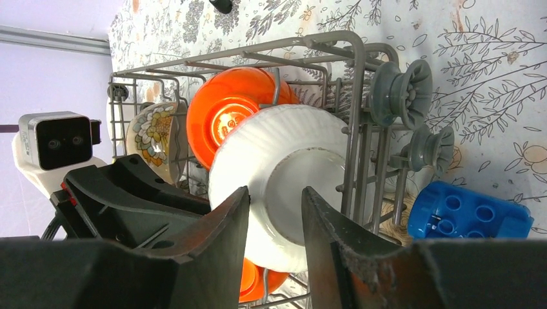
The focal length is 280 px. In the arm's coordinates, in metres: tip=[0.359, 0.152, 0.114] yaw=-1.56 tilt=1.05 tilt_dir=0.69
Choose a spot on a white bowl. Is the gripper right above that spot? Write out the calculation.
White bowl: at (280, 156)
Spot straight below the gripper: (286, 189)
Error right in the picture ≈ -0.005 m
Error up in the picture ≈ 0.018 m
Picture right, in the arm's axes = (cos(yaw), sin(yaw)) = (cos(-1.56), sin(-1.56)) = (0.011, -1.000)
Picture up, in the arm's axes = (-sin(yaw), cos(yaw)) = (1.000, 0.011)
Move = error right × picture right + error up × picture up = -0.005 × (0.011, -1.000) + 0.018 × (1.000, 0.011) = (0.018, 0.005) m
Goal = tip + move = (0.359, 0.152) + (0.018, 0.005) = (0.377, 0.157) m
Distance to move = √(0.018² + 0.005²) = 0.019 m
Lined up (within 0.02 m)? 0.019 < 0.02, so yes
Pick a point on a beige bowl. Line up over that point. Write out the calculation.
Beige bowl: at (151, 141)
Spot straight below the gripper: (286, 189)
Error right in the picture ≈ -0.264 m
Error up in the picture ≈ 0.013 m
Picture right, in the arm's axes = (cos(yaw), sin(yaw)) = (cos(-1.56), sin(-1.56)) = (0.011, -1.000)
Picture up, in the arm's axes = (-sin(yaw), cos(yaw)) = (1.000, 0.011)
Move = error right × picture right + error up × picture up = -0.264 × (0.011, -1.000) + 0.013 × (1.000, 0.011) = (0.010, 0.264) m
Goal = tip + move = (0.359, 0.152) + (0.010, 0.264) = (0.369, 0.416) m
Distance to move = √(0.010² + 0.264²) = 0.264 m
Lined up before moving (within 0.02 m)? 0.264 ≥ 0.02, so no
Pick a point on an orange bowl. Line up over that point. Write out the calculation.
Orange bowl: at (228, 99)
Spot straight below the gripper: (286, 189)
Error right in the picture ≈ -0.092 m
Error up in the picture ≈ 0.056 m
Picture right, in the arm's axes = (cos(yaw), sin(yaw)) = (cos(-1.56), sin(-1.56)) = (0.011, -1.000)
Picture up, in the arm's axes = (-sin(yaw), cos(yaw)) = (1.000, 0.011)
Move = error right × picture right + error up × picture up = -0.092 × (0.011, -1.000) + 0.056 × (1.000, 0.011) = (0.055, 0.093) m
Goal = tip + move = (0.359, 0.152) + (0.055, 0.093) = (0.414, 0.245) m
Distance to move = √(0.055² + 0.093²) = 0.108 m
Lined up before moving (within 0.02 m)? 0.108 ≥ 0.02, so no
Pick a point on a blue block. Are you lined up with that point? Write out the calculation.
Blue block: at (455, 212)
Spot straight below the gripper: (286, 189)
Error right in the picture ≈ 0.062 m
Error up in the picture ≈ -0.018 m
Picture right, in the arm's axes = (cos(yaw), sin(yaw)) = (cos(-1.56), sin(-1.56)) = (0.011, -1.000)
Picture up, in the arm's axes = (-sin(yaw), cos(yaw)) = (1.000, 0.011)
Move = error right × picture right + error up × picture up = 0.062 × (0.011, -1.000) + (-0.018) × (1.000, 0.011) = (-0.017, -0.062) m
Goal = tip + move = (0.359, 0.152) + (-0.017, -0.062) = (0.342, 0.090) m
Distance to move = √((-0.017)² + (-0.062)²) = 0.064 m
Lined up (within 0.02 m)? 0.064 ≥ 0.02, so no
